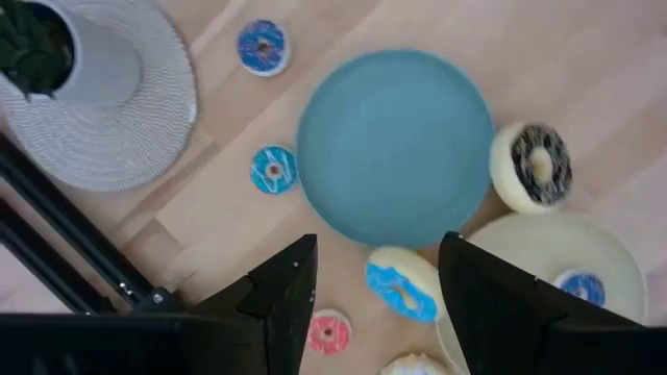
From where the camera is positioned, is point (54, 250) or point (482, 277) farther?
point (54, 250)

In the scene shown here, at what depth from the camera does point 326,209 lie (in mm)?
335

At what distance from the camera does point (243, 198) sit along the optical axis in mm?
346

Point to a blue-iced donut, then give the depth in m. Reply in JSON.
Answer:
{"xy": [402, 289], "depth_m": 0.303}

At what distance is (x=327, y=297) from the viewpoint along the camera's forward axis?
1.177 feet

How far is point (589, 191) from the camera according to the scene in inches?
12.85

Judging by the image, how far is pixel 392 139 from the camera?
32.6cm

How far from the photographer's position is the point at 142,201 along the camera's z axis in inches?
13.83

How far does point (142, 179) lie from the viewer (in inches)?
13.44

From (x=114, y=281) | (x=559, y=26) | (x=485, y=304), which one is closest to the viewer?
(x=485, y=304)

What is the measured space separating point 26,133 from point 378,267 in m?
0.374

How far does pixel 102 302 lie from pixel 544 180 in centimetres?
46.1

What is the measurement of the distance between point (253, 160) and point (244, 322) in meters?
0.276

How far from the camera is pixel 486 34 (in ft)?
1.010

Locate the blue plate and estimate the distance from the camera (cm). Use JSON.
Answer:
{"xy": [396, 146], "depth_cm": 32.7}

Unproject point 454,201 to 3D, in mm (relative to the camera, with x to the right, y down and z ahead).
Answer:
(115, 10, 328)

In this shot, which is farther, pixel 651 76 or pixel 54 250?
pixel 54 250

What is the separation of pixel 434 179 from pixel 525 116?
0.104 metres

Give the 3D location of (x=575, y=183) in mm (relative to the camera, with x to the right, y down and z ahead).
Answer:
(233, -7, 326)
